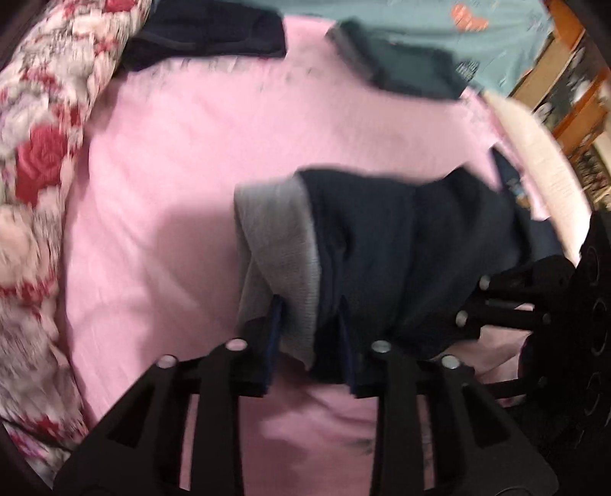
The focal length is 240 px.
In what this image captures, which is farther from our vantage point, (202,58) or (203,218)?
(202,58)

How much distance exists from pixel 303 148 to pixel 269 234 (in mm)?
126

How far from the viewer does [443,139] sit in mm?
297

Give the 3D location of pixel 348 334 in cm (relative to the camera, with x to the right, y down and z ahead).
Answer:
(1.7, 3.6, 8.5)

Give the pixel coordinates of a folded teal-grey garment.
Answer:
(400,65)

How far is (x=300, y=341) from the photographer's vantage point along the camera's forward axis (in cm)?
10.4

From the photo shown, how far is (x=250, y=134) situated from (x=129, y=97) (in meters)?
0.181

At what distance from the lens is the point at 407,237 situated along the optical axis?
0.458ft

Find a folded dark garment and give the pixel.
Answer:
[214, 34]

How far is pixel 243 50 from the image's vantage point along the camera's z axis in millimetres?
246

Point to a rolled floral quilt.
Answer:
[37, 152]

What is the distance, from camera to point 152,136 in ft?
0.549

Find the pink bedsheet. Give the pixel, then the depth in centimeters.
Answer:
(171, 152), 16.5 centimeters

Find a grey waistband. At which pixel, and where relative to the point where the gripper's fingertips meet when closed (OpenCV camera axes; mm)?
(275, 236), offset (-14, -38, -24)

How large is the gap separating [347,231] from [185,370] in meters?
0.094

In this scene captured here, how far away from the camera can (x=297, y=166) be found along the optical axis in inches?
7.52

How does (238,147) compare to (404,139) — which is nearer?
(238,147)

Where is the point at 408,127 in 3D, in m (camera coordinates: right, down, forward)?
(0.144, -0.161, 0.277)

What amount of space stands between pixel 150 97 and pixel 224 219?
0.648ft

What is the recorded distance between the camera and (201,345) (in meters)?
0.117

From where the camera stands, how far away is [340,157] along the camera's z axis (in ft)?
0.690

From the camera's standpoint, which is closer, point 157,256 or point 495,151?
point 157,256
